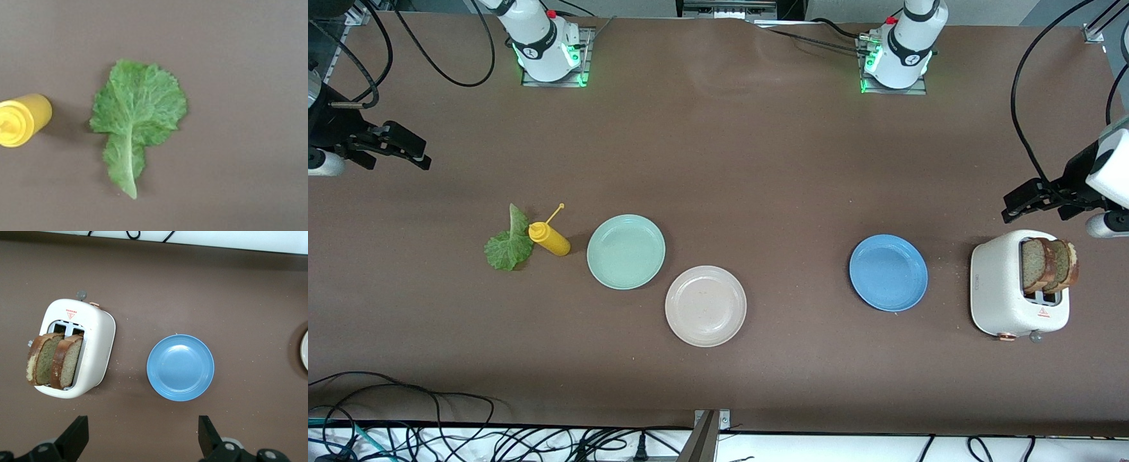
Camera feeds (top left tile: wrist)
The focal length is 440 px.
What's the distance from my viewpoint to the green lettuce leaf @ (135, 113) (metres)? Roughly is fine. 0.56 metres
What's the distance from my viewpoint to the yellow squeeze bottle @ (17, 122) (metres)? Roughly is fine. 0.42 metres
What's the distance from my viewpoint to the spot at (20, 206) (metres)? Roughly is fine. 0.58 metres
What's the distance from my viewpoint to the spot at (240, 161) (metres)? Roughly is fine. 0.59 metres
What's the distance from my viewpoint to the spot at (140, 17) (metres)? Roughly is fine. 0.56 metres
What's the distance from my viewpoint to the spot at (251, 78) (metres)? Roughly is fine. 0.58 metres
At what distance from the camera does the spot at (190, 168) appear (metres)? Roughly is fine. 0.59 metres
